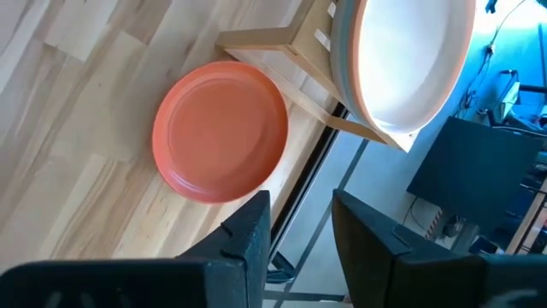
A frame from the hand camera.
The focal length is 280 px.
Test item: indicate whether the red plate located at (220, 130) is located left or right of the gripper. left
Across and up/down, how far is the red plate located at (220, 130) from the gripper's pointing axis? Left 0.092 meters and down 0.050 meters.
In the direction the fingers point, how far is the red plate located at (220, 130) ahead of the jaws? Approximately 0.281 meters.
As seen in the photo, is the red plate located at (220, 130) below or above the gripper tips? Above.
